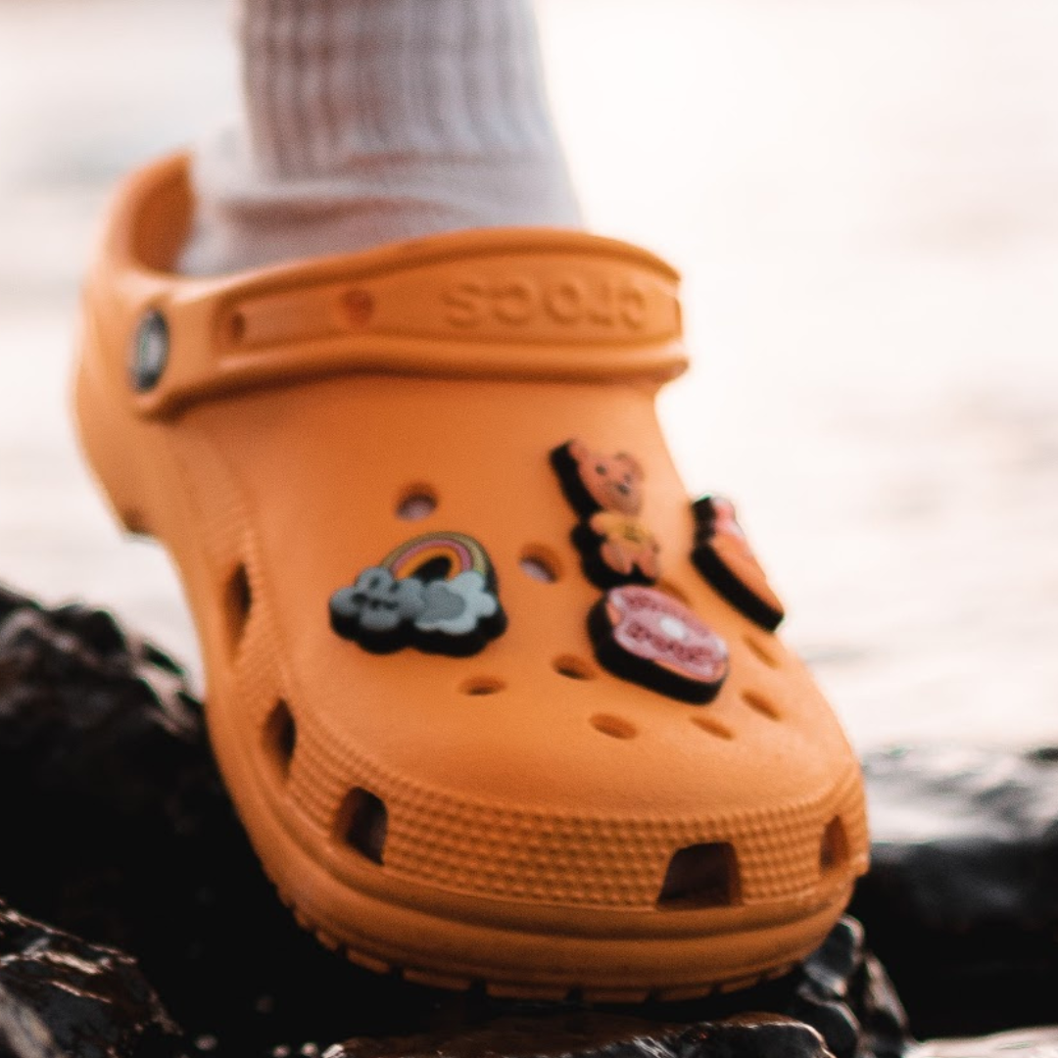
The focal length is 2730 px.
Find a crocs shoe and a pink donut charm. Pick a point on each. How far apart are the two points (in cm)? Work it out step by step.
Crocs shoe: pixel (470, 608), depth ≈ 45.1 cm
Pink donut charm: pixel (658, 644), depth ≈ 45.4 cm
Gap across the image ≈ 3.2 cm
Depth gap = 45.4 - 45.1 = 0.3 cm
Straight-line distance = √(gap across the image² + depth gap²) = √(3.2² + 0.3²) = 3.2 cm
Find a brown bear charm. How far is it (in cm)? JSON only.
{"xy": [607, 514], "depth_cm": 47.6}
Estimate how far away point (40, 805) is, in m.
0.486
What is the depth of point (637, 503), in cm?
48.5
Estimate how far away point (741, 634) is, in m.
0.477
